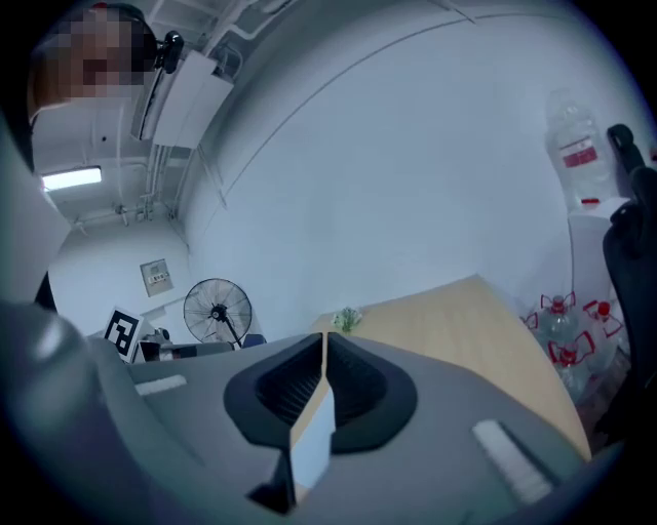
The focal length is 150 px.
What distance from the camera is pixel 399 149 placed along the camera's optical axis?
703 millimetres

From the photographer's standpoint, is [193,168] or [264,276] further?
[193,168]

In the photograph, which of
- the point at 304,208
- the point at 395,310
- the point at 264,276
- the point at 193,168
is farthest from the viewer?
the point at 193,168

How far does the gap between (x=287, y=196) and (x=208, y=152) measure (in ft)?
5.93

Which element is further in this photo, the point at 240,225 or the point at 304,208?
the point at 240,225

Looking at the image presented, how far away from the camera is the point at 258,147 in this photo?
1.20m

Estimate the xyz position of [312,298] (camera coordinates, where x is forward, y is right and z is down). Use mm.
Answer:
(1209, -119, 311)

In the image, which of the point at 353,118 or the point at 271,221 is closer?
the point at 353,118

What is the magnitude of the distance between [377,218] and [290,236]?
2.210ft

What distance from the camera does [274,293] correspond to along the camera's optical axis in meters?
1.42

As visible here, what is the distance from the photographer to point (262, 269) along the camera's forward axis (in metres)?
1.43

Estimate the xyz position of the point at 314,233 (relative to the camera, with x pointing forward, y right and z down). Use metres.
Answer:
(1.078, -0.091, -0.188)

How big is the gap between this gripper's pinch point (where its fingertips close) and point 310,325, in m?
1.29

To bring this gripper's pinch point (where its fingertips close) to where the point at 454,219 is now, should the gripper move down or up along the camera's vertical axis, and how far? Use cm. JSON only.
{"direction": "up", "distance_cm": 26.0}

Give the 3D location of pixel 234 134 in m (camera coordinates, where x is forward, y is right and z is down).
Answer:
(1.332, -1.066, -1.439)

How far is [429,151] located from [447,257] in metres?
0.58

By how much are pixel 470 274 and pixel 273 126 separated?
5.943 ft

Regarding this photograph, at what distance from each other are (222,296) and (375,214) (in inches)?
77.03

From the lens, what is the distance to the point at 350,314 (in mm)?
817

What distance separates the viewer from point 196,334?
1553 mm

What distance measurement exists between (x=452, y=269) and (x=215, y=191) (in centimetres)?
244.0

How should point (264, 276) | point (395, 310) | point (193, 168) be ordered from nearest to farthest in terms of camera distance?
point (395, 310), point (264, 276), point (193, 168)

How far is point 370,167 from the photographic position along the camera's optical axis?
0.81 metres

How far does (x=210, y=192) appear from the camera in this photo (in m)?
1.65

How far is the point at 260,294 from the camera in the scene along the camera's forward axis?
152.5cm

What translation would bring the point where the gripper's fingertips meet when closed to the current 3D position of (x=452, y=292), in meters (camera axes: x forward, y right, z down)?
(0.526, 0.618, 0.108)

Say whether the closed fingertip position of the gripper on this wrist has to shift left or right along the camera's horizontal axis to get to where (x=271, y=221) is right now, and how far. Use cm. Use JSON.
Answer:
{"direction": "left", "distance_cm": 46.8}
